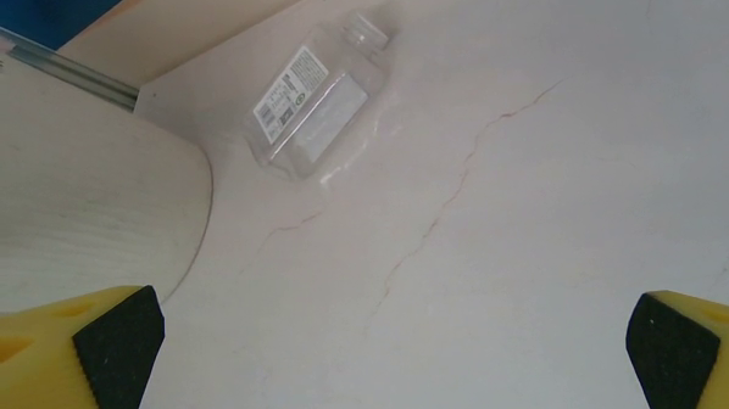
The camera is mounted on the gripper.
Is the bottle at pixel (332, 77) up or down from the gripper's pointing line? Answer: In the tool frame, the vertical direction toward the bottle at pixel (332, 77) is down.
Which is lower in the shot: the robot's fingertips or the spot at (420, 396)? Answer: The spot at (420, 396) is lower in the shot.
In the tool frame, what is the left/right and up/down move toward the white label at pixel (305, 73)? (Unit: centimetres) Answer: Go 8.1 cm to the left and 7.0 cm down.
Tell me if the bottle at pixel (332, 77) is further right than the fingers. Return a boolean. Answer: false
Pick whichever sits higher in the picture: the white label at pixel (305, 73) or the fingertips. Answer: In the picture, the white label at pixel (305, 73) appears higher than the fingertips.
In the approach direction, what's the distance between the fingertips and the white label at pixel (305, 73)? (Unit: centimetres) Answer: The white label at pixel (305, 73): 35.2 cm.
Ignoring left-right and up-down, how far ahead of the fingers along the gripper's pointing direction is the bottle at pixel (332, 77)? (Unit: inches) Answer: 12.8 in in the pointing direction.
